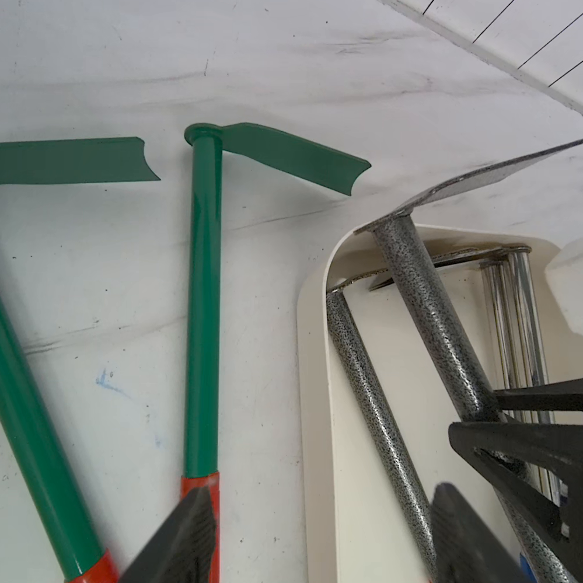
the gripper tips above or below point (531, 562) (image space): above
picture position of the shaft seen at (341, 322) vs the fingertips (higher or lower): higher
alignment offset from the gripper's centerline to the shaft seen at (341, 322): 27 mm right and 76 mm down
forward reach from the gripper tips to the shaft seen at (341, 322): 193 mm
